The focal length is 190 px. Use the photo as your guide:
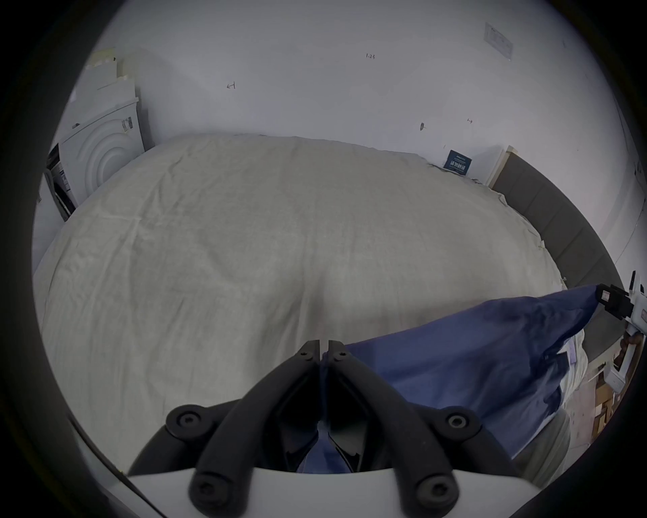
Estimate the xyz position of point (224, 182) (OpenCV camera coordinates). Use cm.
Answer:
(-24.4, -18.8, 40.4)

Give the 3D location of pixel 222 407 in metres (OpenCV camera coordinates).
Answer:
(-0.040, 0.058, 0.053)

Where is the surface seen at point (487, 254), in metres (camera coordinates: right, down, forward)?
(0.428, -0.014, 0.380)

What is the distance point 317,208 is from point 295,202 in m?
0.049

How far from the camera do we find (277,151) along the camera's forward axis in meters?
0.584

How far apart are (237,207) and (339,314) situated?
0.278 meters

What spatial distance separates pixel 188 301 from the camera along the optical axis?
21.5 centimetres

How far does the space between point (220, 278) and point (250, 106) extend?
3.068 feet

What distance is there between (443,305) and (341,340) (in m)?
0.185

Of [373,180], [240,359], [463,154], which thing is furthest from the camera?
[463,154]

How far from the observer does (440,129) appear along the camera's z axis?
0.737m

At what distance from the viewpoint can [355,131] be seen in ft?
2.639

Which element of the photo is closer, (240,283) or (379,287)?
(240,283)

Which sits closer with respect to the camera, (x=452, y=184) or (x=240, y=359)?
(x=240, y=359)

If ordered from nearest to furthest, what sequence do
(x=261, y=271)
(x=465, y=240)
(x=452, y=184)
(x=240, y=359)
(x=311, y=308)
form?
1. (x=240, y=359)
2. (x=311, y=308)
3. (x=261, y=271)
4. (x=465, y=240)
5. (x=452, y=184)

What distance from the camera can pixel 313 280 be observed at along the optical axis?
267mm

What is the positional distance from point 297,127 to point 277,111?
13.6 centimetres

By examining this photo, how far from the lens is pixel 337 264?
0.291m

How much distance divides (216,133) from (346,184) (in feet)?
2.889

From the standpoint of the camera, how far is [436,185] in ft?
1.945

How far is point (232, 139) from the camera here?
671 mm

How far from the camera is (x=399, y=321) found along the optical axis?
0.246m

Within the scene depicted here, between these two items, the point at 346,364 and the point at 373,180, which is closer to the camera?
the point at 346,364
